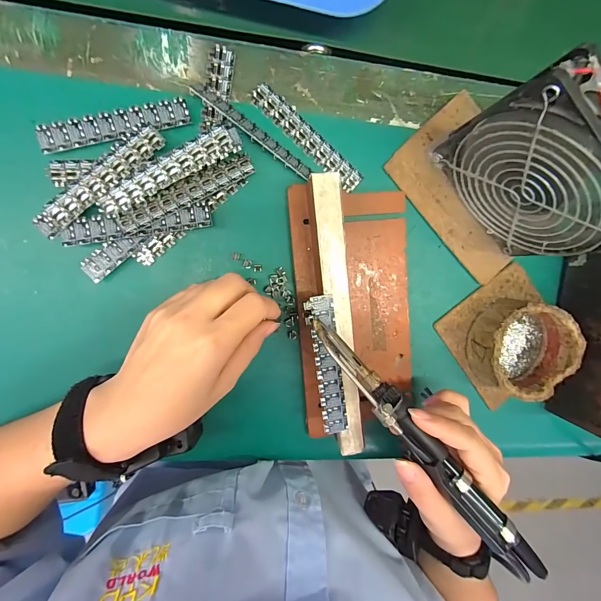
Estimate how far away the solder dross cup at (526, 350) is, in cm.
28.7
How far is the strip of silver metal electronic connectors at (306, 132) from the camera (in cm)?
26.3
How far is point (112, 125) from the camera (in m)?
0.235
